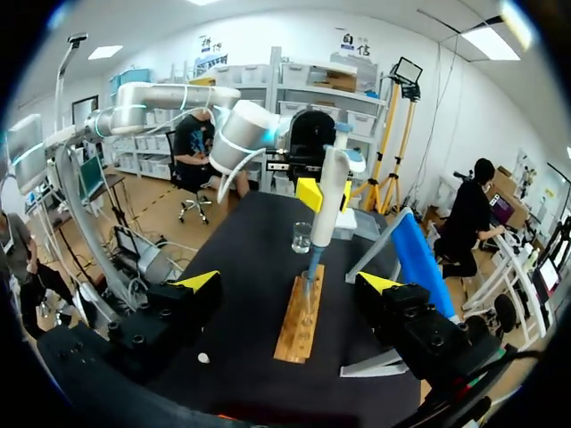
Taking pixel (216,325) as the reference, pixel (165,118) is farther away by 1.61 m.
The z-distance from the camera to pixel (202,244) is 1.58 m.
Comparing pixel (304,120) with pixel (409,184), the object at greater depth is pixel (409,184).
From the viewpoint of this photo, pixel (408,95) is 1.44 m away.
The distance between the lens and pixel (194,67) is 1.96 m.
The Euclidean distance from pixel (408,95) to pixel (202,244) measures 2.57 m.
